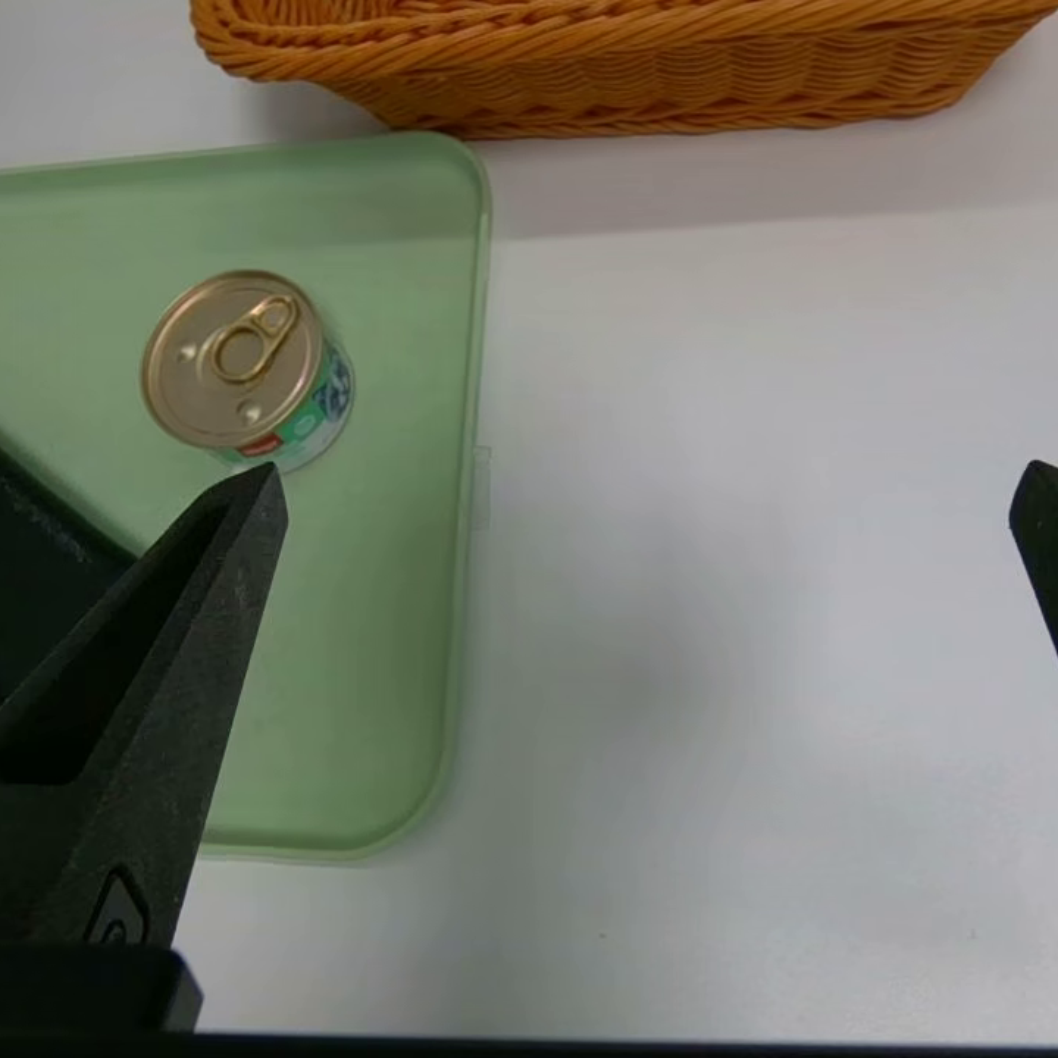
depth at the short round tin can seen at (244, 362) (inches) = 12.7
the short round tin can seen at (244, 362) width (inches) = 2.8
